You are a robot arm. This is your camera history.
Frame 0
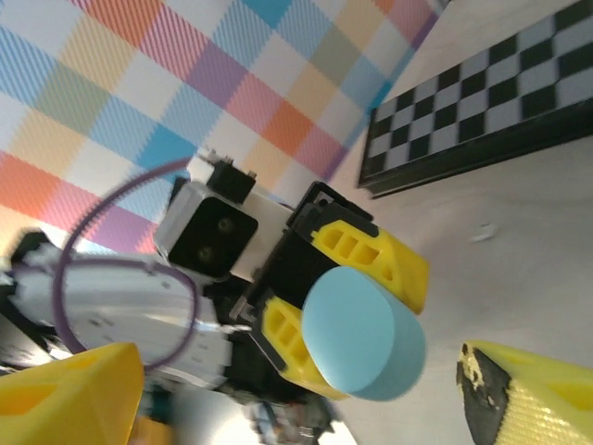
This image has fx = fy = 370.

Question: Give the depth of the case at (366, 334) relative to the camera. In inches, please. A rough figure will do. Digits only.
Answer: 5

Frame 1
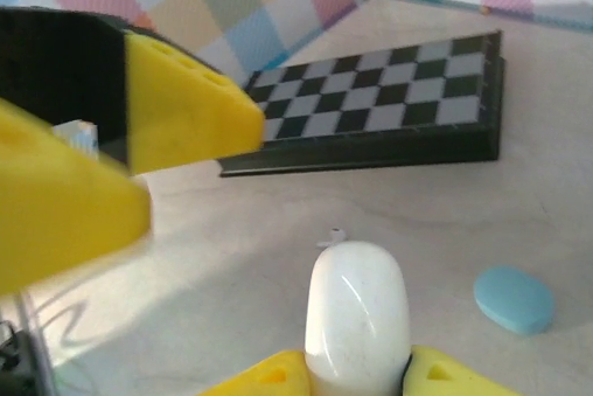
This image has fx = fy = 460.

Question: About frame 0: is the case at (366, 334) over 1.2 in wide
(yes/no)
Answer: yes

